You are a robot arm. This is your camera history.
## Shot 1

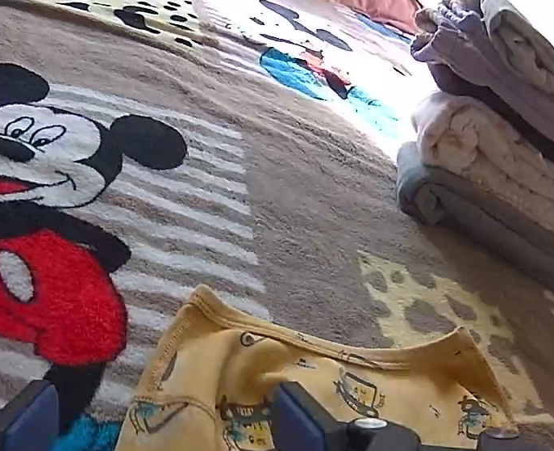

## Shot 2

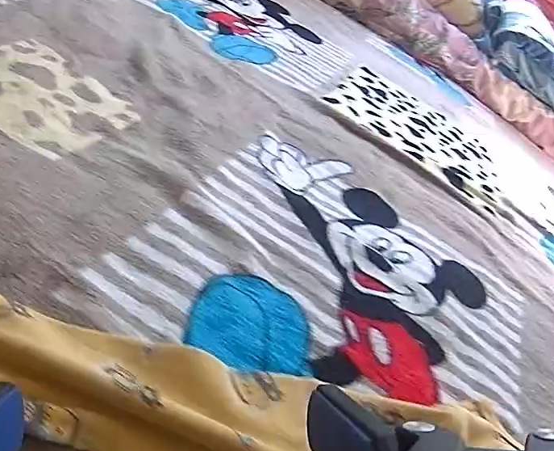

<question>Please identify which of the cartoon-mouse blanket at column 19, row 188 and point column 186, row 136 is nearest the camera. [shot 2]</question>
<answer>The cartoon-mouse blanket at column 19, row 188.</answer>
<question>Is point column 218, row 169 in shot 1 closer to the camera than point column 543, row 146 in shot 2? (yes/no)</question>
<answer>Yes.</answer>
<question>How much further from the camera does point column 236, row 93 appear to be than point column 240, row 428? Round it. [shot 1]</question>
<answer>Roughly 28 centimetres.</answer>
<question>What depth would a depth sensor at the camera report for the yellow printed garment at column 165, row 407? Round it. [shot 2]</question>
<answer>Roughly 24 centimetres.</answer>
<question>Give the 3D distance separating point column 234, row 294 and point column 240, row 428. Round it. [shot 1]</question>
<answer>Roughly 8 centimetres.</answer>
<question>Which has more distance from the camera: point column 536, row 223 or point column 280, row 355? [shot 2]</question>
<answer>Point column 536, row 223.</answer>
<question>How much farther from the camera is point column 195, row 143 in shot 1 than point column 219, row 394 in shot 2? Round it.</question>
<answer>13 centimetres.</answer>
